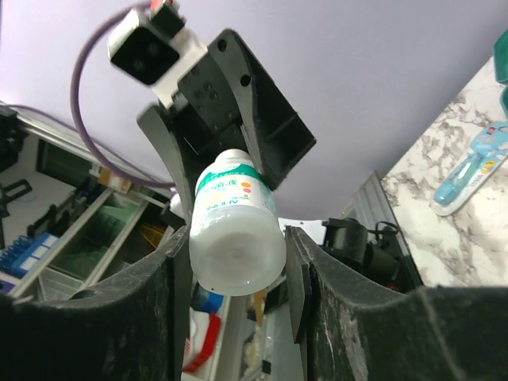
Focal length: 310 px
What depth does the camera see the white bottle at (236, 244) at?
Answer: Around 13 cm.
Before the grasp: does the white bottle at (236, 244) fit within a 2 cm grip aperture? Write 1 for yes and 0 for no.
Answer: 0
